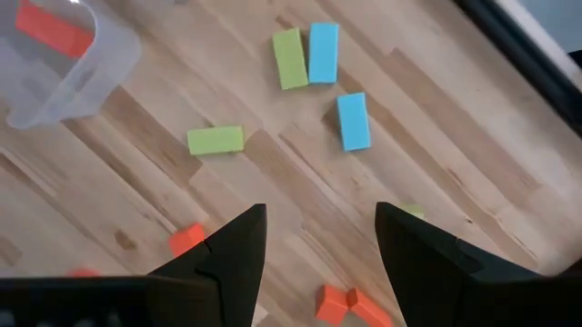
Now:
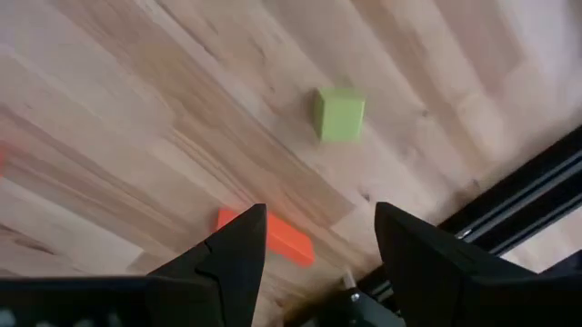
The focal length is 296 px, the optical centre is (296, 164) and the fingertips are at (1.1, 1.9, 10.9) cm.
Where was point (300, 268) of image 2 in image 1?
out of view
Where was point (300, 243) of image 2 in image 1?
[381, 316]
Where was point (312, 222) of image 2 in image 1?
[389, 301]
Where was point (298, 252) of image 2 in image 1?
[380, 322]
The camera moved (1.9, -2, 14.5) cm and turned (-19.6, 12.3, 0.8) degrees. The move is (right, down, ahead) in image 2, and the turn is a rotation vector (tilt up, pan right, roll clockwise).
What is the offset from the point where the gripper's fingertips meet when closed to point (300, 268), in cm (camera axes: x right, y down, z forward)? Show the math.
In image 1: out of view, so can't triangulate
Depth by eye ~ 31.6 cm
Right of the camera = (x - centre x) * depth / focal length = (300 - 296) * 31.6 / 296 = 0.4 cm
Down from the camera = (y - centre y) * depth / focal length = (268 - 164) * 31.6 / 296 = 11.1 cm
From the fingertips = (right, down, depth) - fingertips = (0.4, 11.1, 31.6) - (1.1, 1.9, 10.9) = (-0.7, 9.2, 20.7) cm
Between the fingers? no
